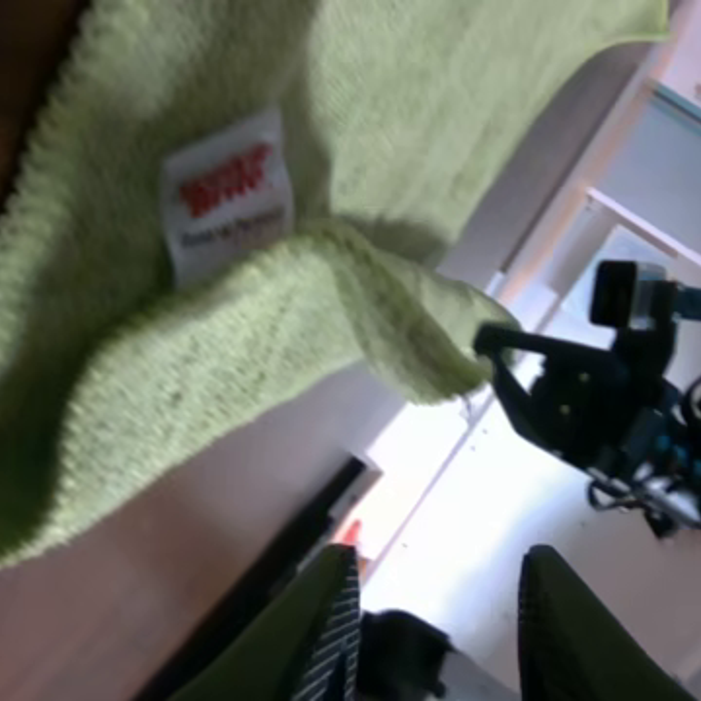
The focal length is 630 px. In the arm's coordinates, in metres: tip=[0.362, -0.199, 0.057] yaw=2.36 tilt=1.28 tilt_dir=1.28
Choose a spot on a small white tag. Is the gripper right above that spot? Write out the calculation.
Small white tag: pixel (226, 195)
Where the gripper would land: (85, 349)
Error right in the picture ≈ 0.033 m
Error up in the picture ≈ -0.002 m
Picture right, in the arm's axes = (cos(yaw), sin(yaw)) = (cos(2.36), sin(2.36)) = (-0.710, 0.704)
Picture up, in the arm's axes = (-sin(yaw), cos(yaw)) = (-0.704, -0.710)
Move = error right × picture right + error up × picture up = 0.033 × (-0.710, 0.704) + (-0.002) × (-0.704, -0.710) = (-0.022, 0.025) m
New position = tip + move = (0.362, -0.199) + (-0.022, 0.025) = (0.340, -0.174) m
Length of the move = √((-0.022)² + 0.025²) = 0.033 m
Lined up (within 0.02 m)? 0.033 ≥ 0.02, so no
